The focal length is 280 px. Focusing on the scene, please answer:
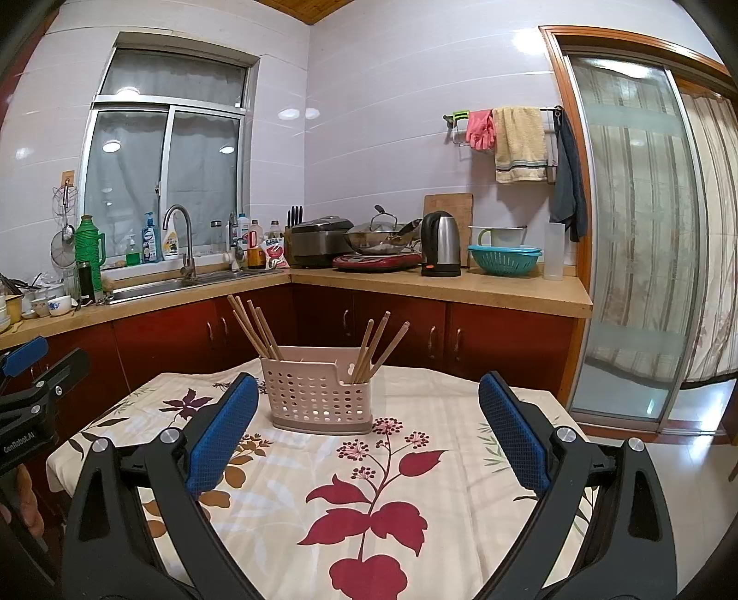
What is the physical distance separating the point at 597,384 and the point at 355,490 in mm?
1598

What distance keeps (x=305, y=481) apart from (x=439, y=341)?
1.973 ft

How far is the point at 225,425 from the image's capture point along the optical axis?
0.083 m

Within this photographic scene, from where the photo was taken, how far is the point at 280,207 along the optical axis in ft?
5.854

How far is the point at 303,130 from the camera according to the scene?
71.79 inches

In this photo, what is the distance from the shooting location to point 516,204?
1119mm

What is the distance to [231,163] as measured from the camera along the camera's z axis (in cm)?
161.6

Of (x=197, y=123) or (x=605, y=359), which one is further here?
(x=197, y=123)

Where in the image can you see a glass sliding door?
(637, 231)

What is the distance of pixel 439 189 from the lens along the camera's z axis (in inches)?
52.46

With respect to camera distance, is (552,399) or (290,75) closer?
(552,399)

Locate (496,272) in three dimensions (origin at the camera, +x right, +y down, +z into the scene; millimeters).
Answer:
(483, -95, 1007)

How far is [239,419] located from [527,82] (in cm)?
156.6

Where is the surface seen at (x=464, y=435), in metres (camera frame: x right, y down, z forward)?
(0.168, 0.245, 0.444)

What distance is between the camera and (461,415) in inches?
19.97

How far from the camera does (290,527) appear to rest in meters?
0.263

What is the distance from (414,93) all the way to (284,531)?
179.1cm

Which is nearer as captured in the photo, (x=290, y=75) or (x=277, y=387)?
(x=277, y=387)
